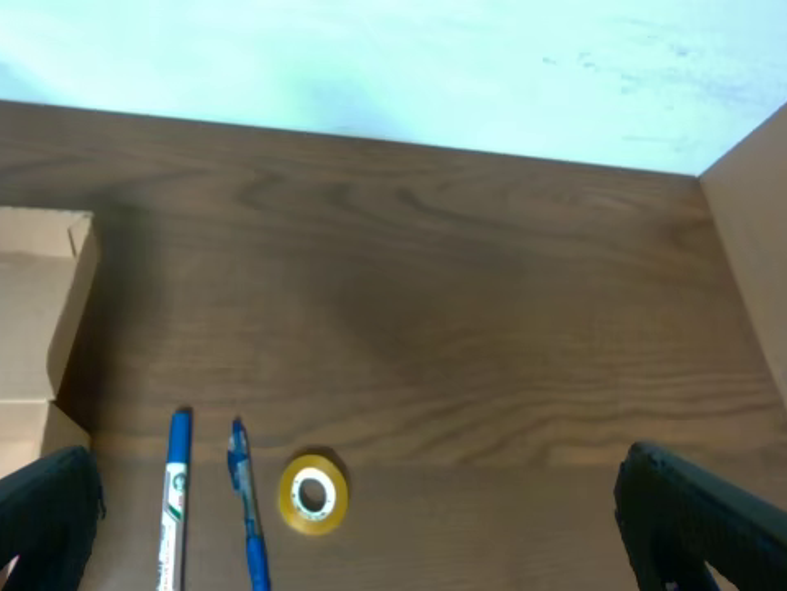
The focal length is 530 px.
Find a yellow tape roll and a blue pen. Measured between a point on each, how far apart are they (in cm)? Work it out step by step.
Yellow tape roll: at (317, 522), depth: about 40.0 cm
Blue pen: at (240, 470), depth: about 41.6 cm
Gap in the image plane: about 7.0 cm
Depth gap = 41.6 - 40.0 = 1.6 cm
Straight-line distance = sqrt(gap in the image plane^2 + depth gap^2) = sqrt(7.0^2 + 1.6^2) = 7.2 cm
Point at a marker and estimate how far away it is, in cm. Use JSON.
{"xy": [174, 486], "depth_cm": 39.3}
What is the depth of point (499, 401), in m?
0.48
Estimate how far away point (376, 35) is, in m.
0.48
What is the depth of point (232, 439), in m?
0.43
